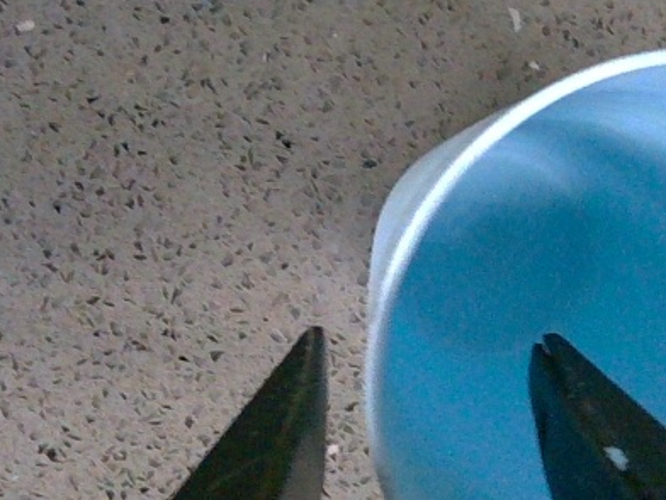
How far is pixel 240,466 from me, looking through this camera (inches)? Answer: 3 in
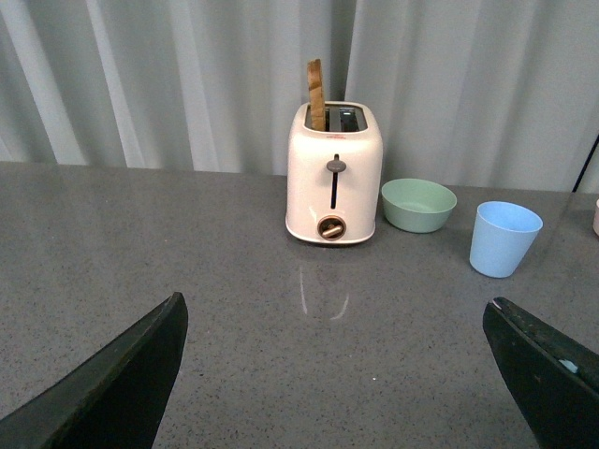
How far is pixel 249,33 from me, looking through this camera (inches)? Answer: 26 in
